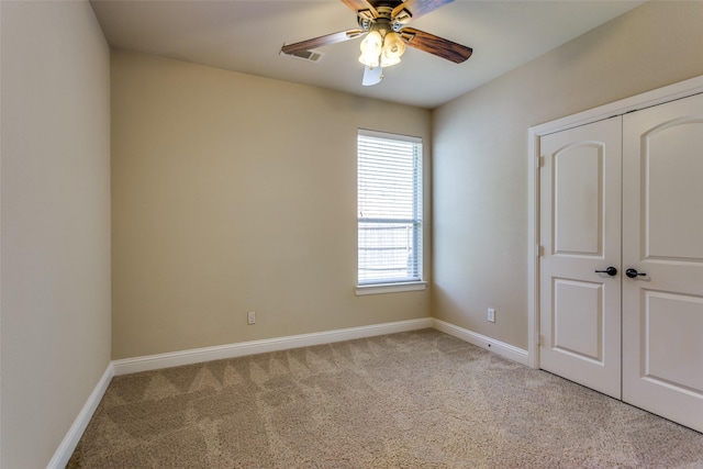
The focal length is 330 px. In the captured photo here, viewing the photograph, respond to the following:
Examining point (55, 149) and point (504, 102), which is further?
point (504, 102)

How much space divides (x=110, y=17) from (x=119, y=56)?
1.63 ft

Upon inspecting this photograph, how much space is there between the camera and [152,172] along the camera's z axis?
2.90 metres

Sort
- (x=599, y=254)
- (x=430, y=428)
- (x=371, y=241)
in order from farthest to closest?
1. (x=371, y=241)
2. (x=599, y=254)
3. (x=430, y=428)

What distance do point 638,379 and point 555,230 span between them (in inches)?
47.1

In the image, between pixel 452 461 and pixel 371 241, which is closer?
pixel 452 461

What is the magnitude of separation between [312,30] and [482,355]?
3.28 metres

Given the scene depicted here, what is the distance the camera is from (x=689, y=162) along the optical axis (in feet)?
6.72

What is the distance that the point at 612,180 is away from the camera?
2.42 m

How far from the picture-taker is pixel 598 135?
250 centimetres

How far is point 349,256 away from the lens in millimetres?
3734

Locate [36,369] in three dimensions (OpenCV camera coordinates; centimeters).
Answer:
(-139, 60, 145)

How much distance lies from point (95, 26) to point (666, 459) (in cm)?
446

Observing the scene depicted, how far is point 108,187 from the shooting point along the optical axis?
2703mm

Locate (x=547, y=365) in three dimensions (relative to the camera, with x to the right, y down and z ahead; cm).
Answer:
(171, 114, 288)

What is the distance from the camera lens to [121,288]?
2807mm

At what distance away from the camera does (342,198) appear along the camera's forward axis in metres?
3.69

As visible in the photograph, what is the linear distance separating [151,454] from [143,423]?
0.36 metres

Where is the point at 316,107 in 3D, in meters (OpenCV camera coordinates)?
(-0.37, -1.37, 3.55)

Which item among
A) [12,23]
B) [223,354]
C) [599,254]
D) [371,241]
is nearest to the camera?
[12,23]

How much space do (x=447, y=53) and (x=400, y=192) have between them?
6.54 ft

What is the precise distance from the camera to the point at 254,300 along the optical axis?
129 inches

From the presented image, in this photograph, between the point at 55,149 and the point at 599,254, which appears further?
the point at 599,254
